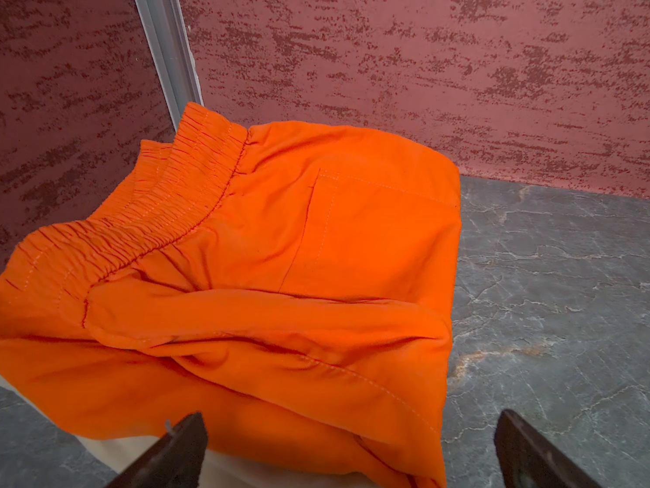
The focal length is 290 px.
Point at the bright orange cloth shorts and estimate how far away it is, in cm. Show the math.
Position in the image: (246, 293)
Edges: (26, 238), (450, 332)
Apparent span = sqrt((450 - 26)^2 + (332 - 238)^2) = 434 px
Real span ≈ 24.6 cm
Distance = focal length * real span / apparent span = 290 * 24.6 / 434 = 16.4 cm
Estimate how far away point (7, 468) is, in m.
0.155
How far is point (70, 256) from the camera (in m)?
0.160
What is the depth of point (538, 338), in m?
0.233
